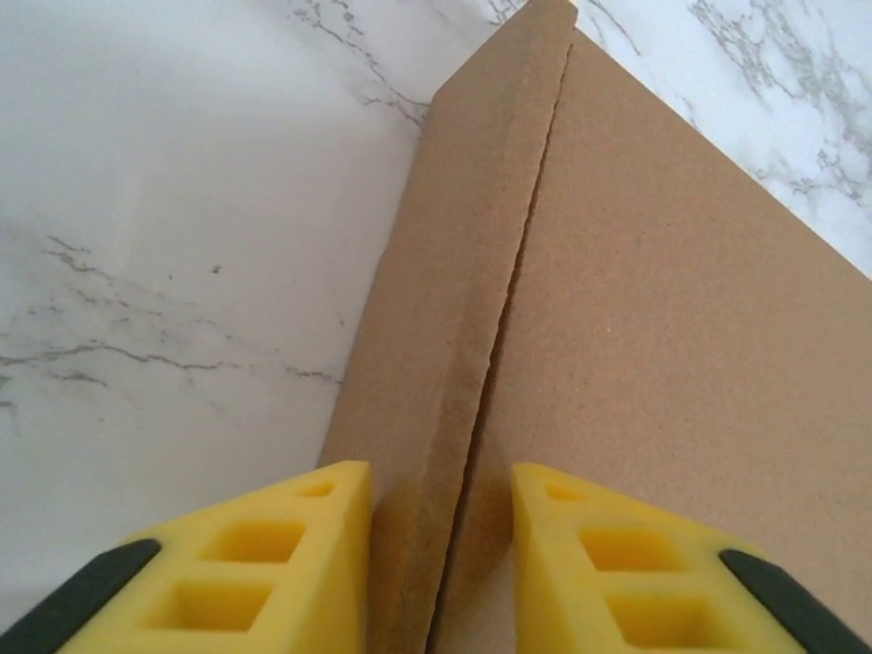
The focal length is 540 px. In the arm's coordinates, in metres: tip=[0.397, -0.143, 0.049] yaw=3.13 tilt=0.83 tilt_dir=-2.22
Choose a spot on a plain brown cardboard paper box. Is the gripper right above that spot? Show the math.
Plain brown cardboard paper box: pixel (679, 353)
Where the gripper would land: (439, 491)
Gap right in the picture ≈ 0.057 m
Gap up in the picture ≈ 0.027 m
Picture right, in the arm's axes = (cos(yaw), sin(yaw)) = (cos(3.13), sin(3.13)) = (-1.000, 0.012)
Picture up, in the arm's axes = (-sin(yaw), cos(yaw)) = (-0.012, -1.000)
Move = gap right × picture right + gap up × picture up = 0.057 × (-1.000, 0.012) + 0.027 × (-0.012, -1.000) = (-0.057, -0.026) m
New position = tip + move = (0.397, -0.143) + (-0.057, -0.026) = (0.340, -0.169) m
Length of the move = √((-0.057)² + (-0.026)²) = 0.063 m
Lined up (within 0.02 m)? 0.063 ≥ 0.02, so no
